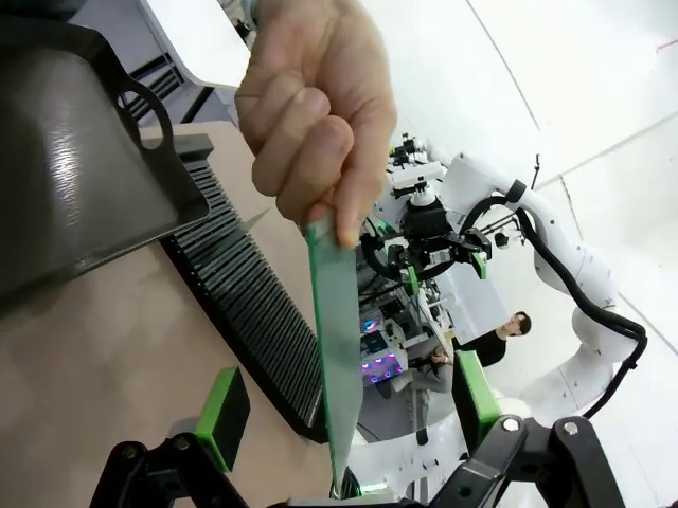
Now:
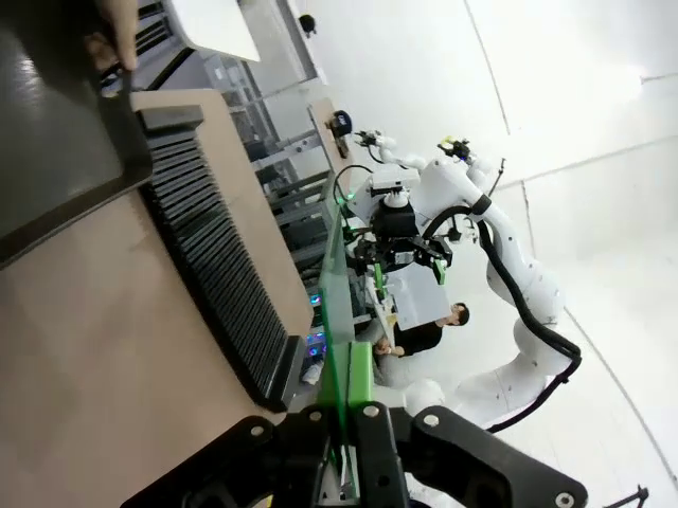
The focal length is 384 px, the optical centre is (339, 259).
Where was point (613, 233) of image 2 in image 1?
[659, 212]
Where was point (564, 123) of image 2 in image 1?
[590, 108]
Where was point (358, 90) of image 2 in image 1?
hidden
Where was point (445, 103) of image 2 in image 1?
[470, 109]
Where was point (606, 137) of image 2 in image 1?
[634, 114]
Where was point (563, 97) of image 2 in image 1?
[584, 82]
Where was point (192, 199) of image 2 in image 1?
[208, 226]
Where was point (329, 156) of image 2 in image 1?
hidden
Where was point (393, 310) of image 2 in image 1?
[450, 326]
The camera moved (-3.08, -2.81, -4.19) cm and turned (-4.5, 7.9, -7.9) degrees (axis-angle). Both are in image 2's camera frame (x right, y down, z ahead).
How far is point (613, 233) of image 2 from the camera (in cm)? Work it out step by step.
Same point in image 1: (659, 212)
Lens distortion: too large to triangulate
Depth ~ 382.0 cm
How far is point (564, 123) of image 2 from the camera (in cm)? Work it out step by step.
Same point in image 1: (590, 108)
Lens distortion: too large to triangulate
Depth ~ 333.2 cm
